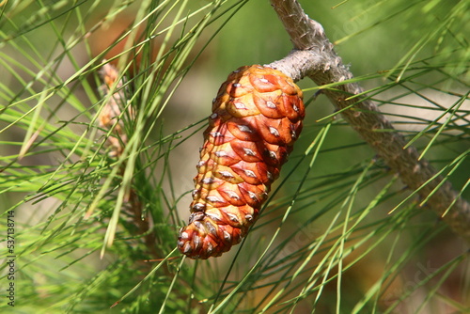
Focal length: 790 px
Q: Work out how far the reddish brown pine cone at (x=240, y=157) is from the camera's viewpoint.
A: 32.3 cm.
Q: Could you check if the spot at pixel (x=293, y=26) is closer to the camera than 70 cm? True or false?
A: True.
Q: How far does the spot at pixel (x=329, y=47) lie from the point of view of this shot?
A: 36.2 cm.
Q: Give the depth of the spot at pixel (x=289, y=0) relative to the camera.
A: 33.9 cm.
Q: How far is the spot at pixel (x=324, y=54) from where the picture was taken?
A: 35.8 cm.
